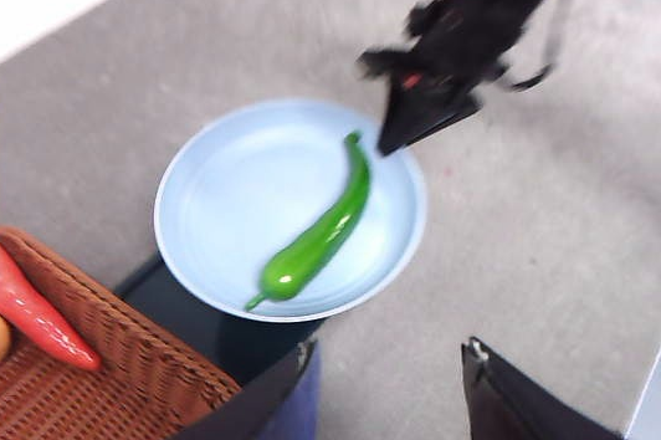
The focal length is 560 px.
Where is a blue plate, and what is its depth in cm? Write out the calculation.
Location: (250, 183)
Edge pixels: (154, 210), (425, 210)
Apparent span = 425 - 154 = 271 px
True span ≈ 22.6 cm
Distance = focal length × true span / apparent span = 560 × 22.6 / 271 = 46.7 cm
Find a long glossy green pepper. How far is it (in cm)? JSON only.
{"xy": [297, 264], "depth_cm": 45.9}
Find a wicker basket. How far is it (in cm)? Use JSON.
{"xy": [59, 415], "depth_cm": 42.1}
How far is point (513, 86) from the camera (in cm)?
64.0
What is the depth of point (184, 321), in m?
0.47
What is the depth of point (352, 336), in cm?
47.4
